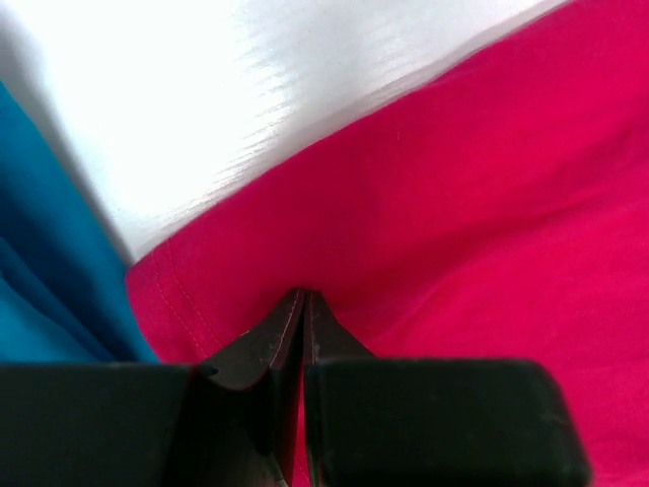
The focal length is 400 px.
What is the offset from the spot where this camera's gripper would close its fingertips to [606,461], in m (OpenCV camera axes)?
(0.121, 0.068, 0.008)

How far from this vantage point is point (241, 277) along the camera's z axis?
0.138 meters

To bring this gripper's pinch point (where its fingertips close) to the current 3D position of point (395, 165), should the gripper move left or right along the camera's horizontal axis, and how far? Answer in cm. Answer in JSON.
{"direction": "right", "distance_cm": 3.0}

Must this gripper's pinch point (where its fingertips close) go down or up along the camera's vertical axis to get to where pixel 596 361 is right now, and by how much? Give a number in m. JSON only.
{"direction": "down", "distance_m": 0.024}

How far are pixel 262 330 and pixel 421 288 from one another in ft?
0.204

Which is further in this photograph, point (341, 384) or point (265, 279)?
point (265, 279)

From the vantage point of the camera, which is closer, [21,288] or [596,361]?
[21,288]

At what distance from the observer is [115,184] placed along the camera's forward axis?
0.431 ft

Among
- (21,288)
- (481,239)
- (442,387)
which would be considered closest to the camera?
(442,387)

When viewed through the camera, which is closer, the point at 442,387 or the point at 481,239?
the point at 442,387

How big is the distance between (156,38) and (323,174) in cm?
6.4

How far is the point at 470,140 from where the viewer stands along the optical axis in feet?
0.403

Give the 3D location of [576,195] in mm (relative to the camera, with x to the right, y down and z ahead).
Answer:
(83, -18, 127)

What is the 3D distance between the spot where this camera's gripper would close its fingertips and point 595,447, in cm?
13.2

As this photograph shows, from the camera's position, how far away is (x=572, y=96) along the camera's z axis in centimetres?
11.8

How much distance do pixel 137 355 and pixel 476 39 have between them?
152mm

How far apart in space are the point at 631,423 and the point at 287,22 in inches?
7.49

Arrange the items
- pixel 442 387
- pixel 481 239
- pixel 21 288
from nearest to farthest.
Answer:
pixel 442 387
pixel 21 288
pixel 481 239

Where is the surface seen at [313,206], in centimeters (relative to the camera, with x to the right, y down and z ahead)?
(-0.2, -1.4, 13.1)

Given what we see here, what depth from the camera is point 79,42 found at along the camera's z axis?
0.379ft

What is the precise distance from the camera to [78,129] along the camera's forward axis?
0.410 feet

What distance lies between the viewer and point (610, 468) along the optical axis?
0.158 metres

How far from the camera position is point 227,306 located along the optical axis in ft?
0.459

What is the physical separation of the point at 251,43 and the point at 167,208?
0.060 m

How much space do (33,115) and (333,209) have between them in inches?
3.86

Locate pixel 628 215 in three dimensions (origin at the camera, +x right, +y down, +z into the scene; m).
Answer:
(0.099, -0.011, 0.126)

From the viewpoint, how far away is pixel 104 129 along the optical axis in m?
0.125
